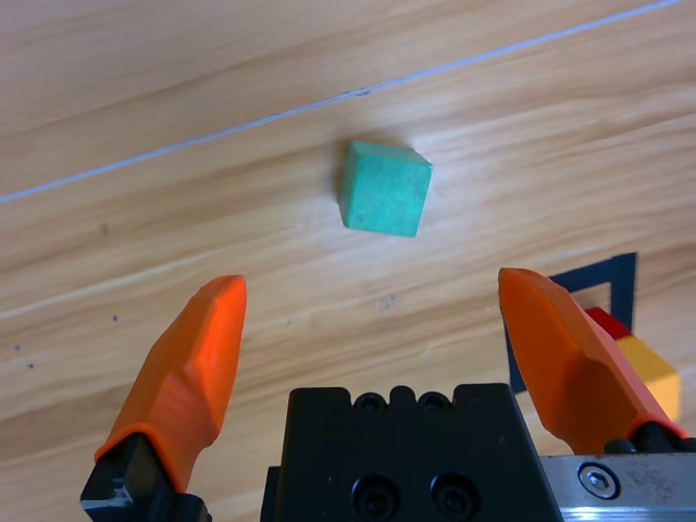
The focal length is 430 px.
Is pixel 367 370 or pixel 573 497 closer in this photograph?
pixel 573 497

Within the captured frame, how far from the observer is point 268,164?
250 millimetres

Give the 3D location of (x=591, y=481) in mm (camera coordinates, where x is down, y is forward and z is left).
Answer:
(35, 69, -40)

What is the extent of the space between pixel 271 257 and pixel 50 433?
221 mm

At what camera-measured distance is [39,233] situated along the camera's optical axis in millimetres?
253

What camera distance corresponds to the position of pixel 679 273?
12.35 inches

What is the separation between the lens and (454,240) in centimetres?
28.3

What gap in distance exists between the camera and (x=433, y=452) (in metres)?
0.068

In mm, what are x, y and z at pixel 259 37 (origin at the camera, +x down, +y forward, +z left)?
(-119, 222, 46)

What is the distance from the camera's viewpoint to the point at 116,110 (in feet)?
0.753

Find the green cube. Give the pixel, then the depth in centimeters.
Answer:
(383,187), 22.0 centimeters

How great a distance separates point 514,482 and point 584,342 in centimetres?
4.8

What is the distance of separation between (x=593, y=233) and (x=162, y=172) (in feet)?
0.922

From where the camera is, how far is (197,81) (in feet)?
0.747

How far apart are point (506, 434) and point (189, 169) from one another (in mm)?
228

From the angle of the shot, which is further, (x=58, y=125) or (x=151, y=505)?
(x=58, y=125)

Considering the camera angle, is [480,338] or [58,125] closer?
[58,125]

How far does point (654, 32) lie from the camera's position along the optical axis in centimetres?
24.0
